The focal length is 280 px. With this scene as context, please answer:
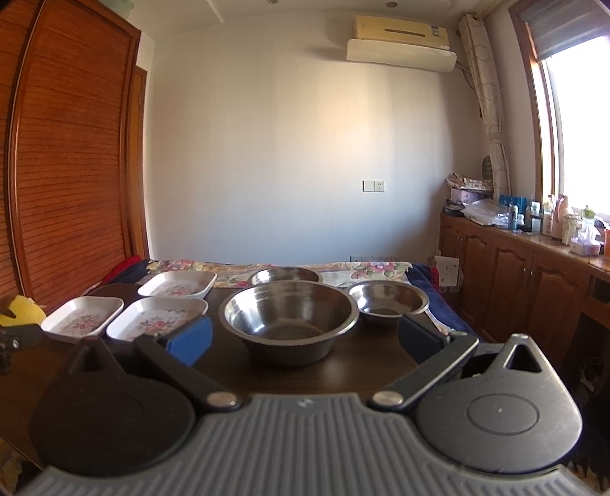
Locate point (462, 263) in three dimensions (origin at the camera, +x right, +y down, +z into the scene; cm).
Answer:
(108.3, 8.2, 176.0)

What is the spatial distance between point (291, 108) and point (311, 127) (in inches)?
8.57

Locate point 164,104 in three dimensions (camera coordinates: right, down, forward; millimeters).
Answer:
(-1218, -1263, 1967)

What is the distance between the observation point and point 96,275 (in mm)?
1006

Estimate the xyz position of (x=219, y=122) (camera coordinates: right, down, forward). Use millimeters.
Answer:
(-689, -1024, 2011)

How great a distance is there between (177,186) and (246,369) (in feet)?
7.19

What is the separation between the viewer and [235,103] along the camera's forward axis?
77.74 inches

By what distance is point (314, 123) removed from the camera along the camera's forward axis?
2.00m

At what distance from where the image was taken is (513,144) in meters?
1.50

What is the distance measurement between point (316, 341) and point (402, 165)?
206.7cm

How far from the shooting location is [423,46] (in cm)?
159.3

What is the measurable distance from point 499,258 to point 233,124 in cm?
206.7

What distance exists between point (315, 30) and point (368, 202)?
152.7 centimetres

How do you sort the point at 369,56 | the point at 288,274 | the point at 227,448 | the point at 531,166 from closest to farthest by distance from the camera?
the point at 227,448
the point at 288,274
the point at 531,166
the point at 369,56

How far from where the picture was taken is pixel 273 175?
2105 mm

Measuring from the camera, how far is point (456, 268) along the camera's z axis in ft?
5.95

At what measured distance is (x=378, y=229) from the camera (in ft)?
7.13

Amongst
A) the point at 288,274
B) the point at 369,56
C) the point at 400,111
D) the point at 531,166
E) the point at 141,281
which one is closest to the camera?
the point at 288,274

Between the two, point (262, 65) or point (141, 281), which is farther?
point (262, 65)

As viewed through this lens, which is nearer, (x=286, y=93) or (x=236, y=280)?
(x=236, y=280)

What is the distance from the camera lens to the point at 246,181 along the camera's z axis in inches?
83.38

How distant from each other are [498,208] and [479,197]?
0.27 metres
